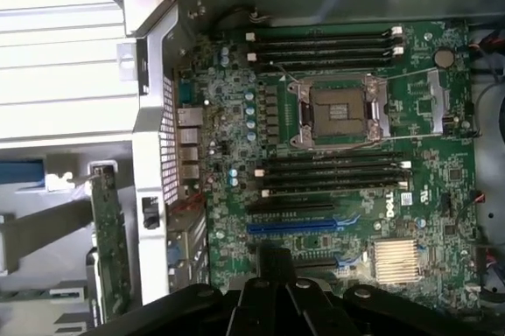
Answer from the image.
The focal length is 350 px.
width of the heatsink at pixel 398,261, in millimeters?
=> 45 mm wide.
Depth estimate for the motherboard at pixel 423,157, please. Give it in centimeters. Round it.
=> Its depth is about 36 cm.
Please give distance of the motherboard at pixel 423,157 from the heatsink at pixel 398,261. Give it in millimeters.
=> Around 110 mm, point to point.
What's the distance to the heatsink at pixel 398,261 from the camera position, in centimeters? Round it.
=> Looks like 35 cm.
